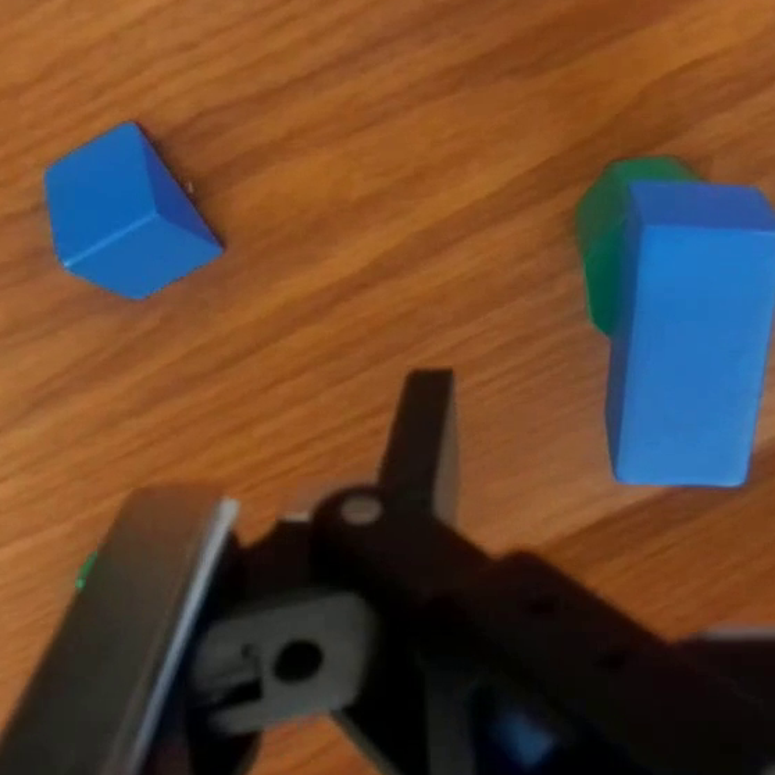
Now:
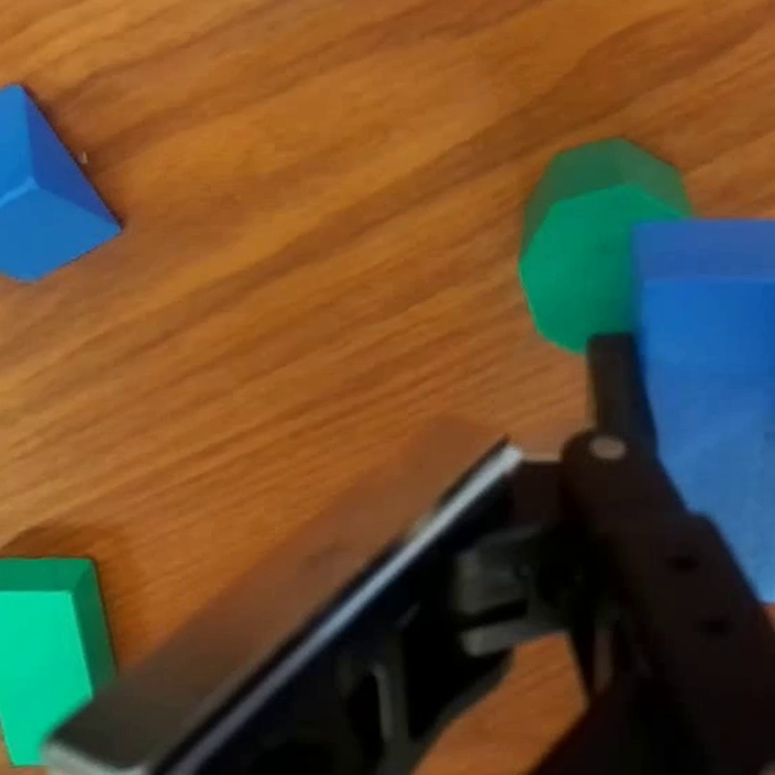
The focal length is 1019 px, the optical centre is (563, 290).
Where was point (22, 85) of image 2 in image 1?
[136, 123]
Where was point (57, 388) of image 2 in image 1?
[159, 393]
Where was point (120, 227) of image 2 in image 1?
[221, 248]
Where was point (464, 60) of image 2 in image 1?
[536, 97]
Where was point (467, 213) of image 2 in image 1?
[535, 231]
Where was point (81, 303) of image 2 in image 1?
[183, 317]
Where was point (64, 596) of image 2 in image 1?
hidden
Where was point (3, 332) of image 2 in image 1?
[111, 344]
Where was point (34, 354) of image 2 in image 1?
[138, 363]
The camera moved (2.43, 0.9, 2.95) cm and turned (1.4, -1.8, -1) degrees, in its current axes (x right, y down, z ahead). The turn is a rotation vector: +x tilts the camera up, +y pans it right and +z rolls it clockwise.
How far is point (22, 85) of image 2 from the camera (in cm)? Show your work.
Same point in image 1: (136, 123)
Lens distortion: small
Corrected for the turn = (136, 123) rotated by (-1.4, 1.8, 1) degrees = (177, 143)
Disparity in x = 177 - 22 = 155 px
Pixels from centre = 177 - 563 = -386 px
Depth = (focal length * move right - pixels from centre * move ahead) / disparity = (1019 * 2.43 - (-386) * 2.95) / 155 = (2476.17 - (-1138.7)) / 155 = 3614.87 / 155 = 23.3 cm
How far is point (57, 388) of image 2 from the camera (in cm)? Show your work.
Same point in image 1: (159, 393)
Lens distortion: small
Corrected for the turn = (159, 393) rotated by (-1.4, 1.8, 1) degrees = (193, 410)
Disparity in x = 193 - 57 = 136 px
Pixels from centre = 193 - 563 = -370 px
Depth = (focal length * move right - pixels from centre * move ahead) / disparity = (1019 * 2.43 - (-370) * 2.95) / 136 = (2476.17 - (-1091.5)) / 136 = 3567.67 / 136 = 26.2 cm
